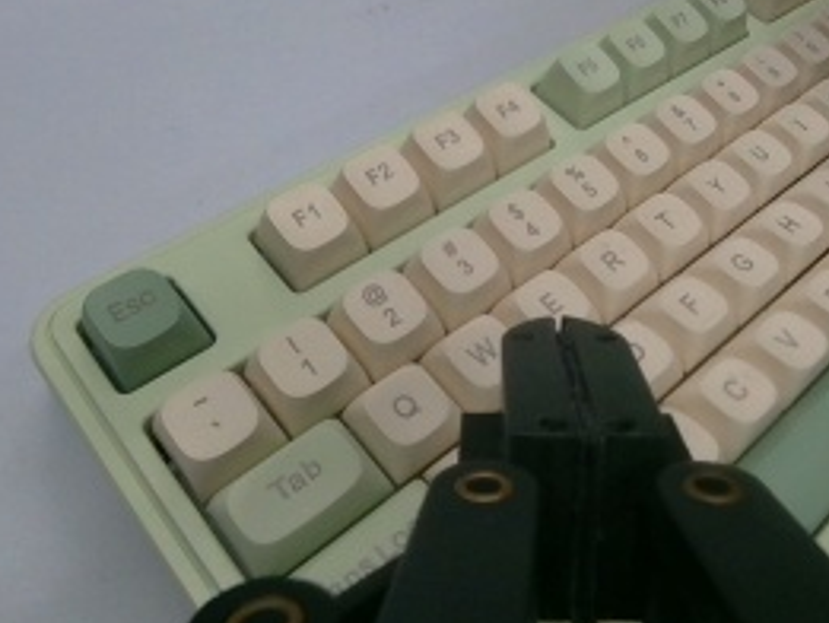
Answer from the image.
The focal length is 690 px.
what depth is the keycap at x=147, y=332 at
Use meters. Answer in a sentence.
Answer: The z-distance from the camera to the keycap at x=147, y=332 is 0.122 meters.
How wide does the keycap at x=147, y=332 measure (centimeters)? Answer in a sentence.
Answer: The physical width of the keycap at x=147, y=332 comes out to 1.8 centimeters.
